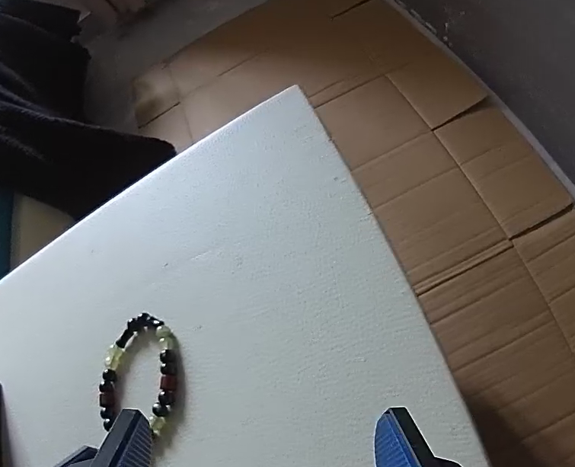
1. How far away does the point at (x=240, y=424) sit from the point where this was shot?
Maybe 199 millimeters.
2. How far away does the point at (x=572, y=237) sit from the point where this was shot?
Maybe 591 millimeters.
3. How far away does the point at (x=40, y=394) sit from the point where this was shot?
Maybe 256 millimeters.
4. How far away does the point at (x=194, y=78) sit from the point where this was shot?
Maybe 1110 millimeters.
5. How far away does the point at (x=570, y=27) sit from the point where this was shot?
Maybe 438 millimeters.
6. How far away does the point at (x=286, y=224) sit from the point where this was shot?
Maybe 239 millimeters.
